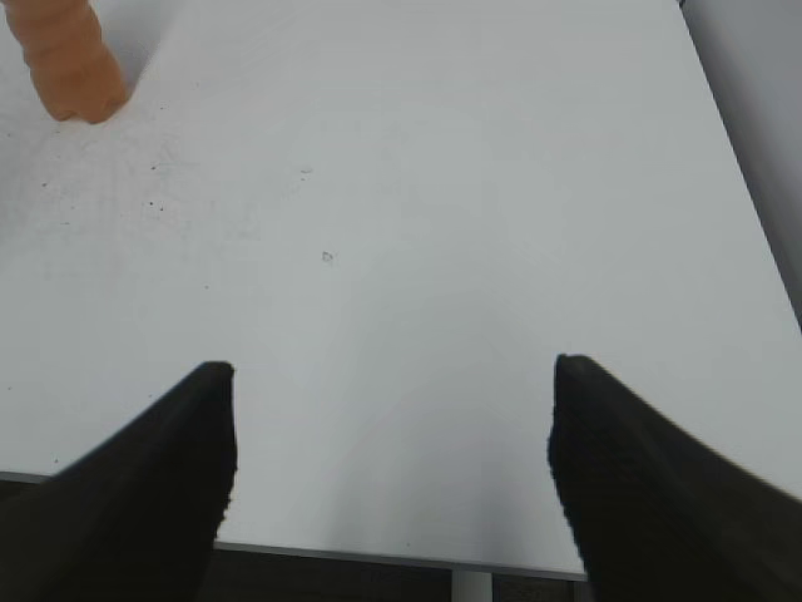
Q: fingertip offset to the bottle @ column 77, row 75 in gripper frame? 22.2 centimeters left, 2.1 centimeters up, 36.9 centimeters forward
